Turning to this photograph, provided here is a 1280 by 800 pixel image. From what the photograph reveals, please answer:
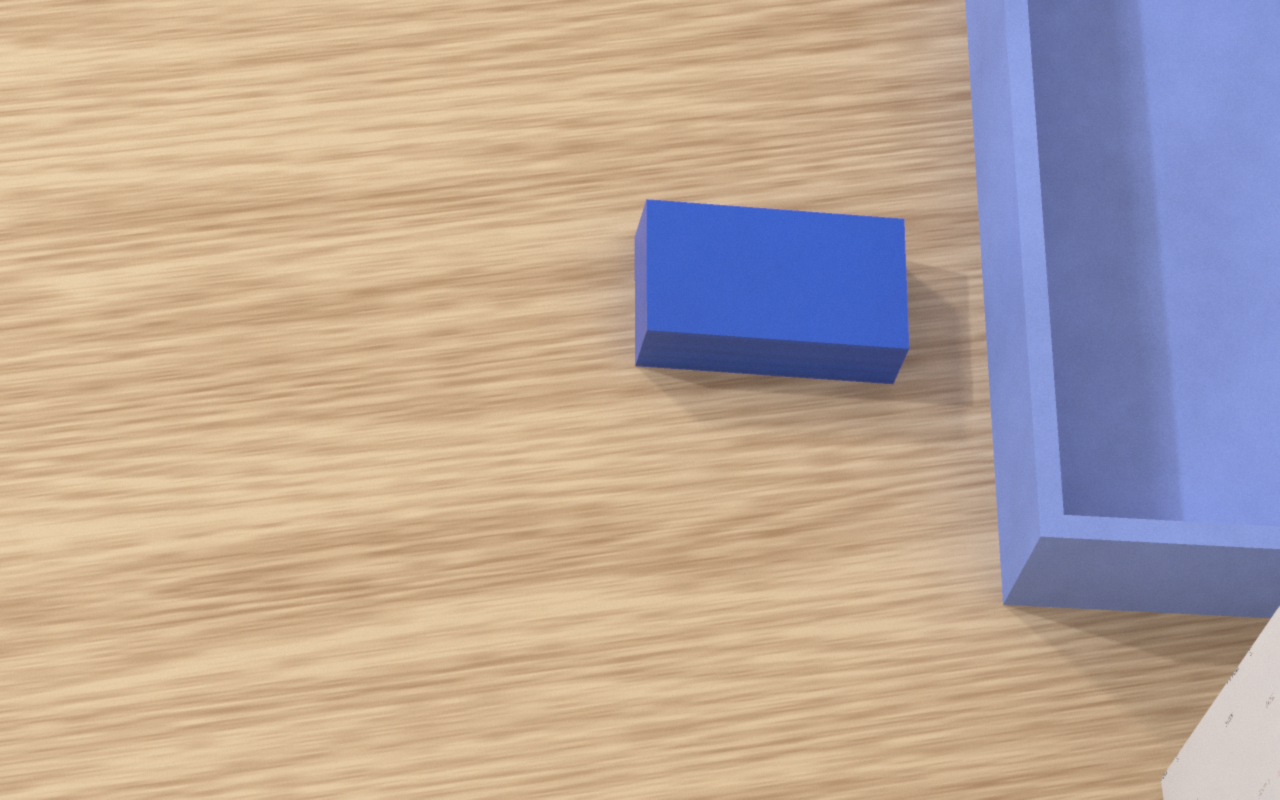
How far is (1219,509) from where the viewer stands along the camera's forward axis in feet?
3.904

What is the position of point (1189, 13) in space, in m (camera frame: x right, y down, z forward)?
(0.165, -0.116, 1.267)

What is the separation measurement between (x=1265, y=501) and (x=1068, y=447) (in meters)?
0.058

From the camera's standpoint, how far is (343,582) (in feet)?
3.743

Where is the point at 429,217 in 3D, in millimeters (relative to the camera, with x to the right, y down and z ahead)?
(-60, -52, 1198)

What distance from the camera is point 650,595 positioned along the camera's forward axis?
1.153 m

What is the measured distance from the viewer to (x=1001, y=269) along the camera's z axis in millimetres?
1194

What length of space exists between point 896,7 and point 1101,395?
13.9cm

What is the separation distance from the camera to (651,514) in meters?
1.165

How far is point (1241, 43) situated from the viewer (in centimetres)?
126.5

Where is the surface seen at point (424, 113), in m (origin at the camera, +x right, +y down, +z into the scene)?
(-0.062, -0.082, 1.213)

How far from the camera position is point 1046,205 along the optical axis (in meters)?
1.228

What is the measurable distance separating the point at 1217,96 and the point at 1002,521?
0.537 ft

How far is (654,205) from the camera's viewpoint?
46.68 inches

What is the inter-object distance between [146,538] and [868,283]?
0.214 meters

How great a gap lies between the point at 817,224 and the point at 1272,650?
206mm

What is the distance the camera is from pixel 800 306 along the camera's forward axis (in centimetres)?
117.8

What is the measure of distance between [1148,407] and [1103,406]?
0.013 m

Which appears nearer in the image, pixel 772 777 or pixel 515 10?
pixel 772 777
